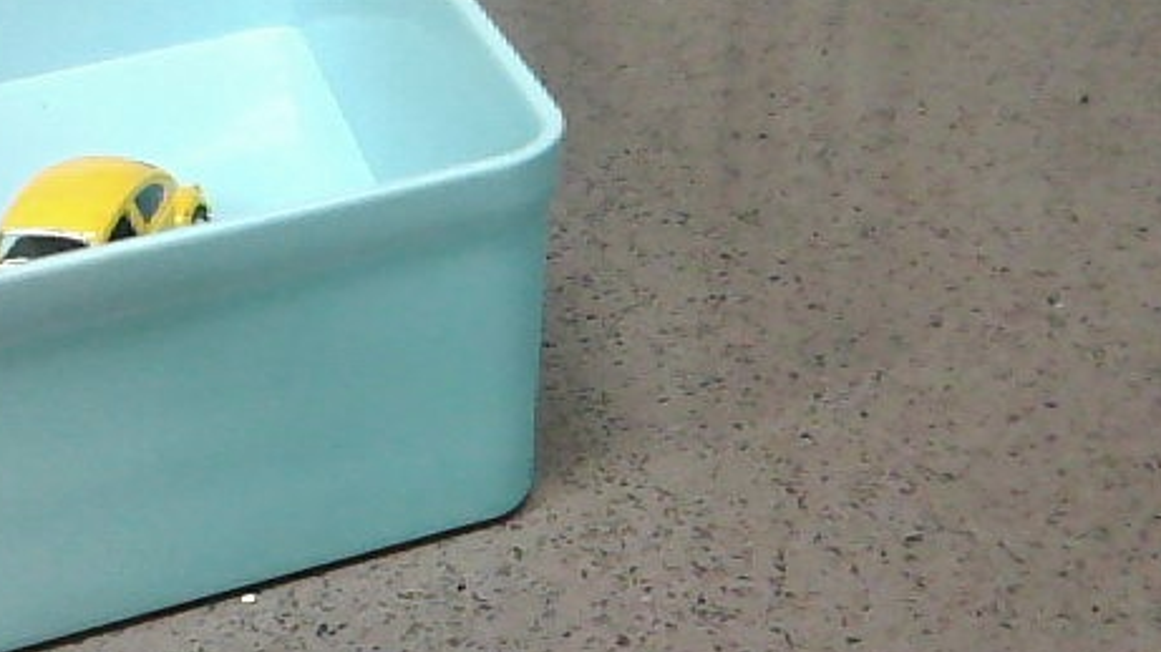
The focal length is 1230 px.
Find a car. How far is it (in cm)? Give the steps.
Pixel: (96, 197)
Opposite edges: (0, 222), (177, 181)
Size in pixels = √((177 − 0)² + (222 − 181)²) = 182 px
True size ≈ 5.4 cm
Depth = focal length × true size / size in pixels = 1230 × 5.4 / 182 = 36.5 cm
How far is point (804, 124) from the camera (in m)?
0.423
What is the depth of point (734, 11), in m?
0.490
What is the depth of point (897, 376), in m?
0.327
